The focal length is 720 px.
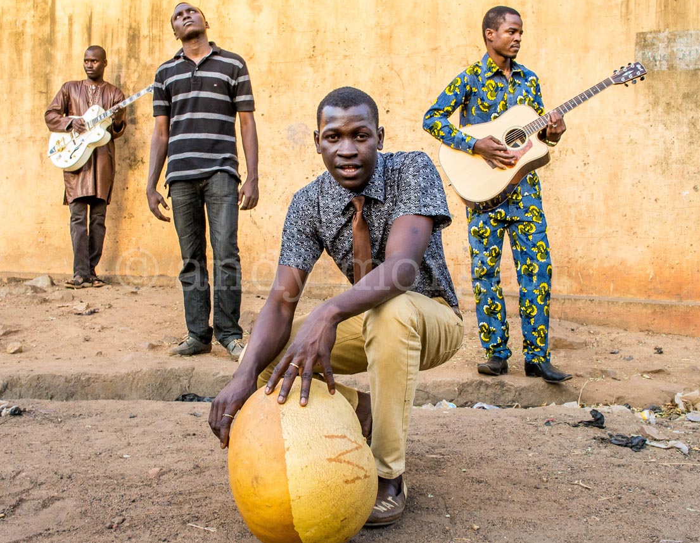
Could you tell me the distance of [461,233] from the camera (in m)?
6.47

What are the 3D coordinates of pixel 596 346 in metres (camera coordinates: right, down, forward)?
(1.84, 0.56, 5.44)

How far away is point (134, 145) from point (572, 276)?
449 cm

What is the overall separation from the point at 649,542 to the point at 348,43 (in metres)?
5.47

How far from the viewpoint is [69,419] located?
3543 mm

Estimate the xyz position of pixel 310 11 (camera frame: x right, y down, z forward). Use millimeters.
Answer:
(-375, -2443, 6816)

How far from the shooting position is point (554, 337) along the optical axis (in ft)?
17.7

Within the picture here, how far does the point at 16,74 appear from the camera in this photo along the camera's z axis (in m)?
7.88

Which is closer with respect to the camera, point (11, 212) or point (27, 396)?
point (27, 396)

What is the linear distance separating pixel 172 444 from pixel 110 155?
15.8 ft

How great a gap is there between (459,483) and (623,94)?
14.8 ft

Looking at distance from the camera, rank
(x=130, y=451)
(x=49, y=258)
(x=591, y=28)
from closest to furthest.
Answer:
(x=130, y=451), (x=591, y=28), (x=49, y=258)

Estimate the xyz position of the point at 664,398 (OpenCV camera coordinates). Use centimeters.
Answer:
(183, 74, 423)

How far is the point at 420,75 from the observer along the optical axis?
6.56 metres

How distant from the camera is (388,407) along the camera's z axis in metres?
2.30

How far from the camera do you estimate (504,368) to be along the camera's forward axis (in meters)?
4.48

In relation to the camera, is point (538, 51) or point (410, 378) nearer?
point (410, 378)

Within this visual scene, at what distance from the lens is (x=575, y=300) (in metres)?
6.12

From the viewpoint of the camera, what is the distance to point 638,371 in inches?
189

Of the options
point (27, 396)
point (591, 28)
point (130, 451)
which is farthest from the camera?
point (591, 28)

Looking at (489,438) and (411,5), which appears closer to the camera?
(489,438)

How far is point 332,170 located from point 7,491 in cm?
163

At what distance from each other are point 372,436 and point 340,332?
1.43 ft
